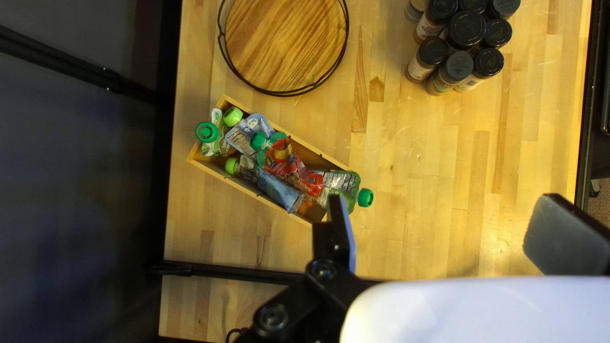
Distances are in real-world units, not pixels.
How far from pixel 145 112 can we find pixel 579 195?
948 millimetres

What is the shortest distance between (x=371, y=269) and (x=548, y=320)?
1.954 feet

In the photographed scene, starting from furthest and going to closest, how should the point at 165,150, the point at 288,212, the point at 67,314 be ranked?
the point at 165,150
the point at 67,314
the point at 288,212

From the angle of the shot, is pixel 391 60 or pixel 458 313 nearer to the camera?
pixel 458 313

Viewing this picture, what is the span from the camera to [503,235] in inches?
24.35

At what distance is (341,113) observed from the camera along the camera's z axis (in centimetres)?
64.3

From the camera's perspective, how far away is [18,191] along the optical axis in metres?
0.522

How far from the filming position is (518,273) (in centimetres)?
61.7

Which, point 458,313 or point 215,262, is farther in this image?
point 215,262

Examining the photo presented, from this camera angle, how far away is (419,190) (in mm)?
631

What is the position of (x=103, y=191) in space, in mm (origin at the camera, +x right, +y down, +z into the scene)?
(-421, 28, 702)

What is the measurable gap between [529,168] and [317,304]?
66.0 cm

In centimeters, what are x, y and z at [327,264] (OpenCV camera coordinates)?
(0.8, 2.7, 10.6)

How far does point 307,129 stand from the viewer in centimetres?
65.0

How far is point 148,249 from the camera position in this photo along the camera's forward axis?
0.867 m

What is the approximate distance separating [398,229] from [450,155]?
169mm

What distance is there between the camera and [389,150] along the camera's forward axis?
635 millimetres

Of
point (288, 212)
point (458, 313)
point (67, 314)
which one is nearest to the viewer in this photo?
point (458, 313)

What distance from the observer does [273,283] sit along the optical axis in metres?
0.642

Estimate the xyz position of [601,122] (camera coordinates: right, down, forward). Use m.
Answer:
(0.527, -0.098, 0.588)

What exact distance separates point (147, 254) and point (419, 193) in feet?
2.241

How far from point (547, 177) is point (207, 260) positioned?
0.665 meters

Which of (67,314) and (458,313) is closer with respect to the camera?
(458,313)
